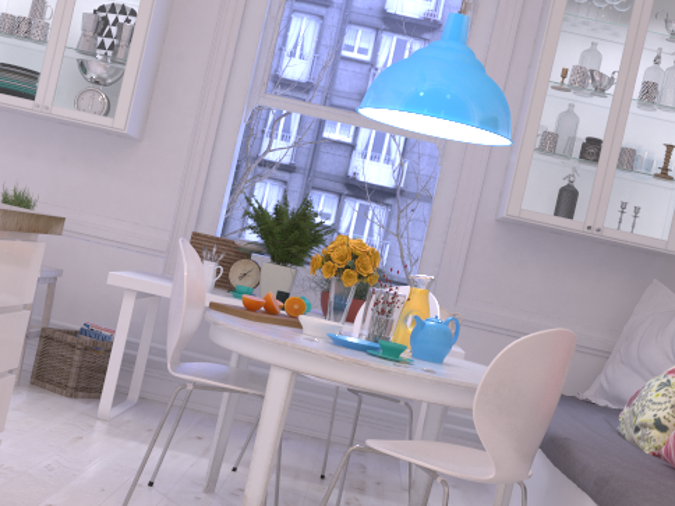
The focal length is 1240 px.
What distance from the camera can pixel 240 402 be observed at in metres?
6.12

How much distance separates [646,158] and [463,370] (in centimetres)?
219

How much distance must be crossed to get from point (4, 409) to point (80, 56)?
3193 mm

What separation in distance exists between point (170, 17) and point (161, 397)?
1.89 metres

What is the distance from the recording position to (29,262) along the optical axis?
9.21 ft

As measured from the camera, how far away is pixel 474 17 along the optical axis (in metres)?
6.15

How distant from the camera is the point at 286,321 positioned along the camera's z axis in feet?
13.4

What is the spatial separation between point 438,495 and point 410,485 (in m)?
0.63

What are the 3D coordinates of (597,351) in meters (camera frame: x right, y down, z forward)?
(1.27, 0.48, 6.07)

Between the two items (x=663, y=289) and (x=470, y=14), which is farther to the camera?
(x=470, y=14)

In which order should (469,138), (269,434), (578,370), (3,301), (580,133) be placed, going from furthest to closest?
1. (578,370)
2. (580,133)
3. (469,138)
4. (269,434)
5. (3,301)

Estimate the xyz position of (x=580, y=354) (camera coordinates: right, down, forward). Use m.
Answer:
(1.19, 0.50, 6.09)

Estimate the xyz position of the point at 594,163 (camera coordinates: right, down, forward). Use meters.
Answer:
(1.18, -0.41, 5.70)

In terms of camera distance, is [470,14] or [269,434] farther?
[470,14]

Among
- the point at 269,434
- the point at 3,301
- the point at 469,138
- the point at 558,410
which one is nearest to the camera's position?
the point at 3,301

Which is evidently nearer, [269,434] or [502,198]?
[269,434]

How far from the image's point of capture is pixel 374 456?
19.3 ft

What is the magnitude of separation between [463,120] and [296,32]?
237 cm

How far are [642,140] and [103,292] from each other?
270cm

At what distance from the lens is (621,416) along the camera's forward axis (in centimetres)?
448

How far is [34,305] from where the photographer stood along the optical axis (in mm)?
6162

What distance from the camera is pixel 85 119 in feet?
18.9

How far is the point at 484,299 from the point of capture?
6.10m
